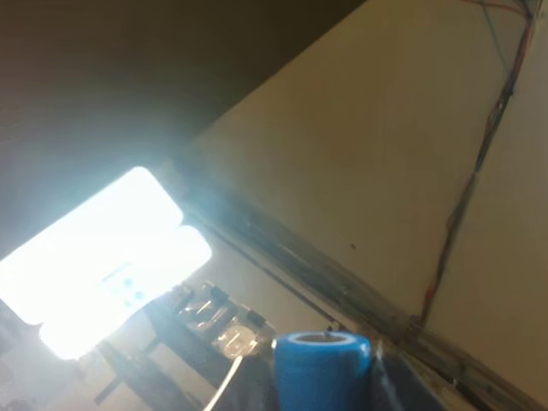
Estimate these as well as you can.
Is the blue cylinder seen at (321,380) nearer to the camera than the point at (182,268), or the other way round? The blue cylinder seen at (321,380) is closer.
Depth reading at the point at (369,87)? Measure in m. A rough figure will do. About 1.4 m from the camera.
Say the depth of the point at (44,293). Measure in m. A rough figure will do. The depth is 0.7 m.
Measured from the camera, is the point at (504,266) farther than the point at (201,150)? Nope
